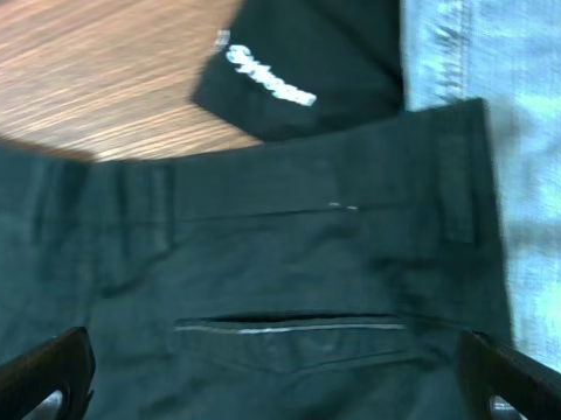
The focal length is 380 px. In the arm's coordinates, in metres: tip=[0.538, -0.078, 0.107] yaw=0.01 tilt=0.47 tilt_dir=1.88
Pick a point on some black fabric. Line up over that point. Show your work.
Black fabric: at (274, 273)
Spot straight below the gripper: (313, 278)
Error right in the image ~ -0.021 m
Error up in the image ~ 0.002 m
Image right, in the arm's axes = (cos(yaw), sin(yaw)) = (cos(0.01), sin(0.01)) = (1.000, 0.010)
Image up, in the arm's axes = (-sin(yaw), cos(yaw)) = (-0.010, 1.000)
Move = error right * image right + error up * image up = -0.021 * (1.000, 0.010) + 0.002 * (-0.010, 1.000) = (-0.021, 0.002) m
Target = tip + move = (0.538, -0.078) + (-0.021, 0.002) = (0.517, -0.076) m
Distance to move = sqrt((-0.021)**2 + 0.002**2) = 0.021 m
Lined up before moving (within 0.02 m)? 0.021 >= 0.02, so no
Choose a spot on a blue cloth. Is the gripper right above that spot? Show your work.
Blue cloth: at (556, 58)
Spot straight below the gripper: (313, 278)
Error right in the image ~ 0.104 m
Error up in the image ~ 0.100 m
Image right, in the arm's axes = (cos(yaw), sin(yaw)) = (cos(0.01), sin(0.01)) = (1.000, 0.010)
Image up, in the arm's axes = (-sin(yaw), cos(yaw)) = (-0.010, 1.000)
Move = error right * image right + error up * image up = 0.104 * (1.000, 0.010) + 0.100 * (-0.010, 1.000) = (0.103, 0.101) m
Target = tip + move = (0.538, -0.078) + (0.103, 0.101) = (0.641, 0.023) m
Distance to move = sqrt(0.103**2 + 0.101**2) = 0.144 m
Lined up (within 0.02 m)? 0.144 >= 0.02, so no
